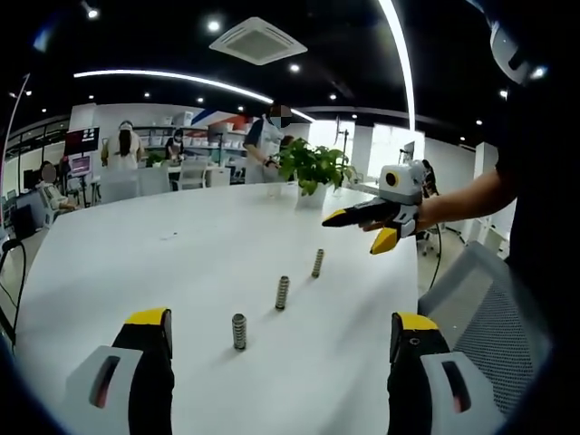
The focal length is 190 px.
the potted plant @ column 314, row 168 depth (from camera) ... 3 ft.
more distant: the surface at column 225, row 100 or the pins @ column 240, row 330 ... The surface at column 225, row 100.
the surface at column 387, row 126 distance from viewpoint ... 14 ft.
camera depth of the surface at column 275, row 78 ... 11 ft.
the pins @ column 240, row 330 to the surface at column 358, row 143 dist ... 19 ft.
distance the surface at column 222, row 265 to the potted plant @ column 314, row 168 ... 2 ft.
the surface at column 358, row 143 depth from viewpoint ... 16 ft.
